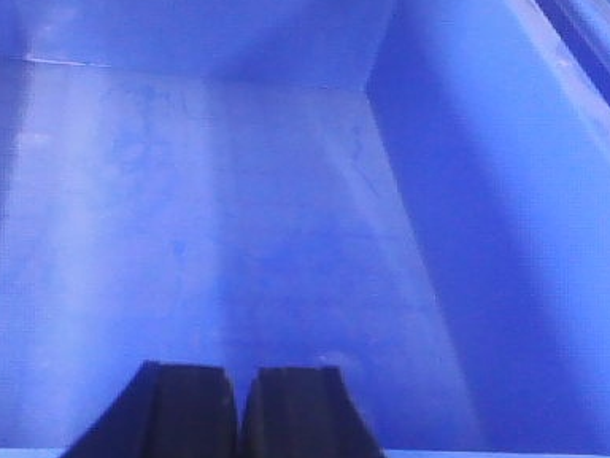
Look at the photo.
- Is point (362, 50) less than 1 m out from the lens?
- Yes
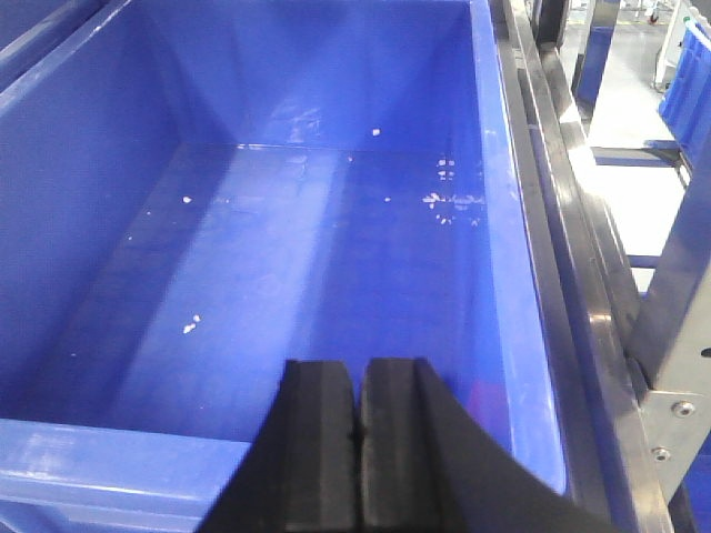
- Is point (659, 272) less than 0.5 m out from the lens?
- Yes
